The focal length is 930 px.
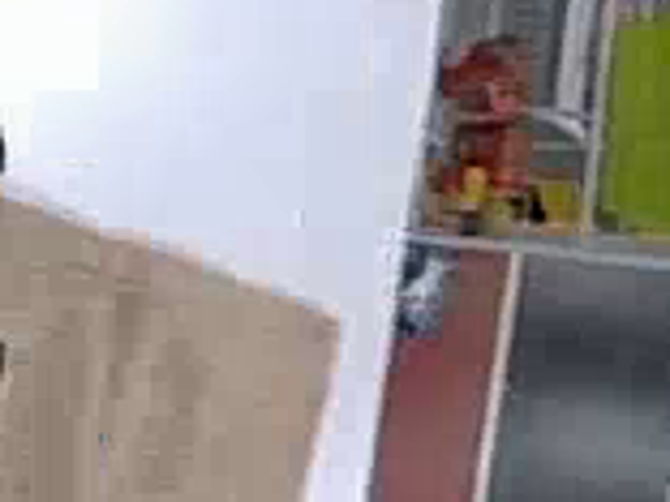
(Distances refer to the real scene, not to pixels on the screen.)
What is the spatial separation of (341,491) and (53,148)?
0.256 m

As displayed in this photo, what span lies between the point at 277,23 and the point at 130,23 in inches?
3.39

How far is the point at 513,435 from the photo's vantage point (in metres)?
3.377

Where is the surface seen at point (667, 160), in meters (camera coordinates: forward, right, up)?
(1.352, 0.481, 0.130)

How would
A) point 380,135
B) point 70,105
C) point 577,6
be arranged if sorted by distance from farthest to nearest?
1. point 577,6
2. point 380,135
3. point 70,105

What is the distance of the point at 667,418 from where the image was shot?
19.320ft

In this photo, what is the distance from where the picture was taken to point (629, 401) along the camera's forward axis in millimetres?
4887

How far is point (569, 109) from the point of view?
1.764m

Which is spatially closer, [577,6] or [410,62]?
[410,62]

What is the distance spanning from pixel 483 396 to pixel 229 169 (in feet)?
9.103

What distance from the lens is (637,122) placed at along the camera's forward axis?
1.382 m

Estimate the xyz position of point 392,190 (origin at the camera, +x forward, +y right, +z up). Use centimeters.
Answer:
(48.6, 3.0, 3.1)

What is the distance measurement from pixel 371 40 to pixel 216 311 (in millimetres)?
162

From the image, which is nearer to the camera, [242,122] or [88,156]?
[88,156]

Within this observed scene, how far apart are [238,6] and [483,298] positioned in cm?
263.8

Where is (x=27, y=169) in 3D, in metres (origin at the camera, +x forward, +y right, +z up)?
(0.282, -0.094, 0.025)

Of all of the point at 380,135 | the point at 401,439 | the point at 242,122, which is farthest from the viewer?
the point at 401,439

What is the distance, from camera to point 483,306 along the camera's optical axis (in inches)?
116.02

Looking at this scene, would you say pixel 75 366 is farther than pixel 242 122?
No

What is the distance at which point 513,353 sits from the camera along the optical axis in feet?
10.763

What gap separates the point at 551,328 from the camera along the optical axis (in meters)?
3.598

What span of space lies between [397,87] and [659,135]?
3.256 feet

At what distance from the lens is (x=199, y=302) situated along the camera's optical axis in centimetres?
35.9
